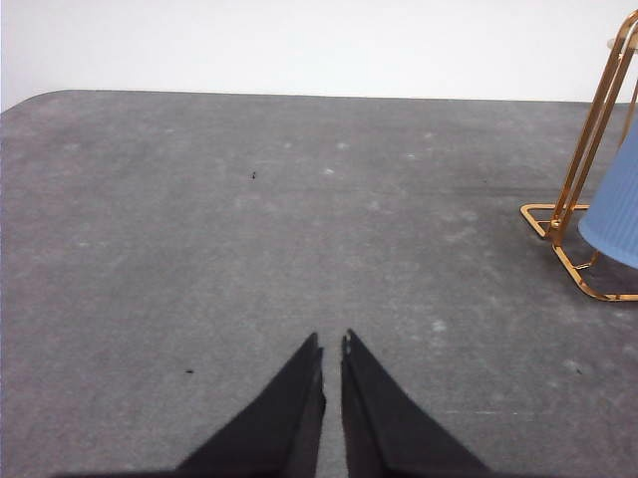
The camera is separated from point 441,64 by 67 centimeters.
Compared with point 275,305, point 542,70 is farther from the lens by 38 centimeters.
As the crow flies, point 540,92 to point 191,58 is 52 centimeters.
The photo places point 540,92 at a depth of 70 centimeters.
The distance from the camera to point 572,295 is 32 centimeters.
